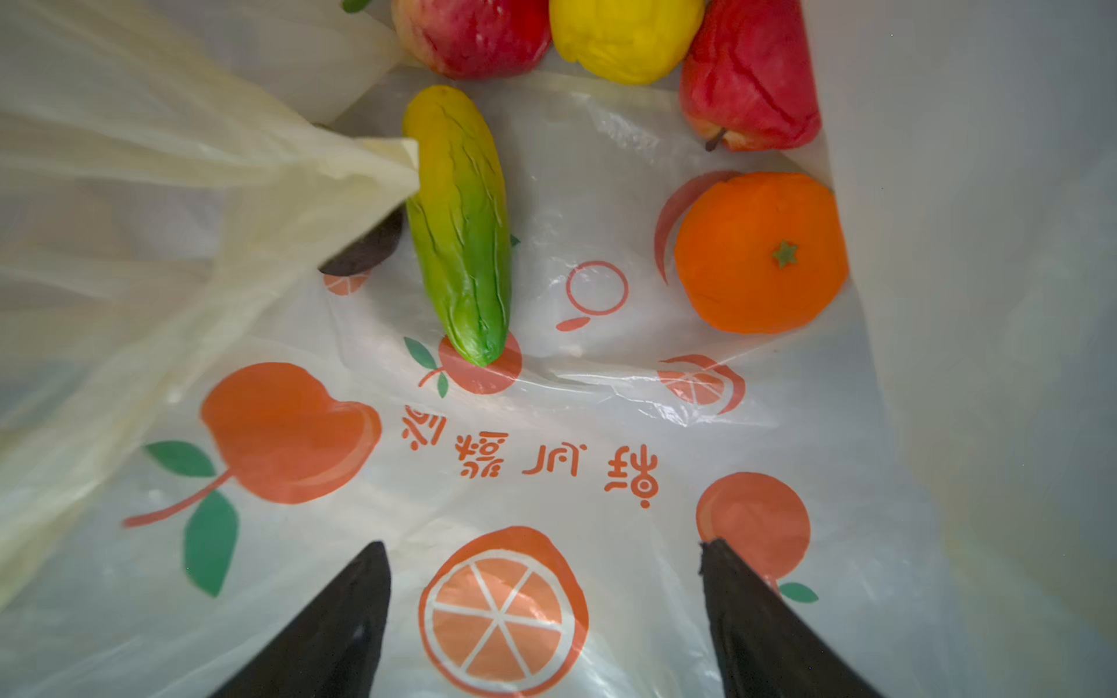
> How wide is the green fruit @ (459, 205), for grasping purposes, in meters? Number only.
0.043
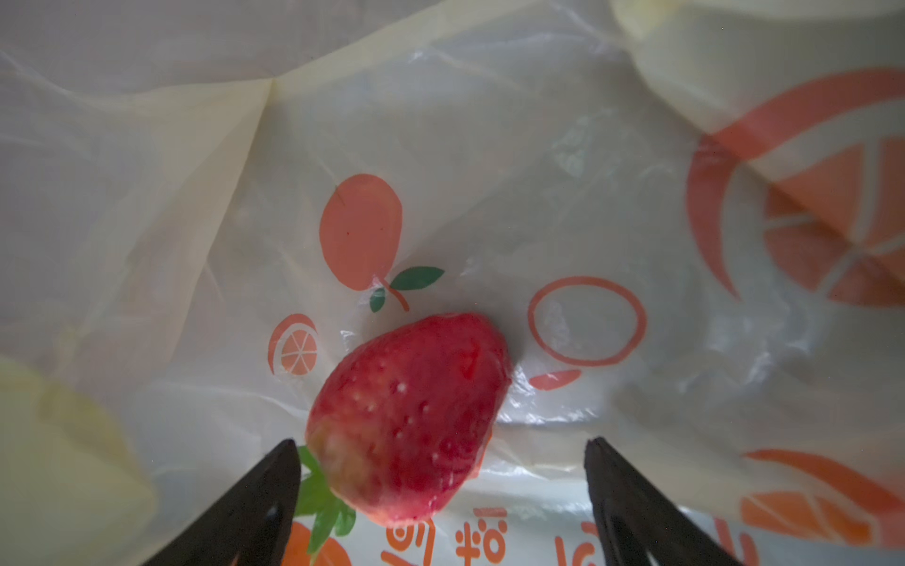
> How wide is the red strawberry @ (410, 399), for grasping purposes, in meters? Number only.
0.053
